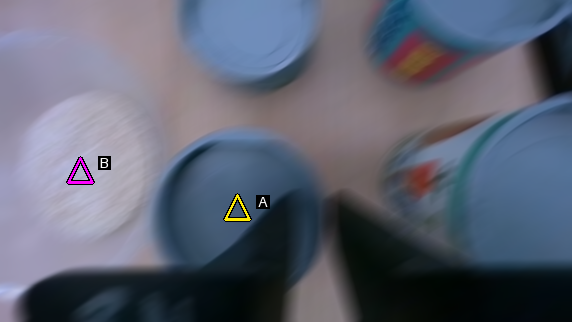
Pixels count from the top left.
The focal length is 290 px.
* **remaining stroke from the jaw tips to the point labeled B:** 0.091m
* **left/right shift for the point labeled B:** 0.154m to the left
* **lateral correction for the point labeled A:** left
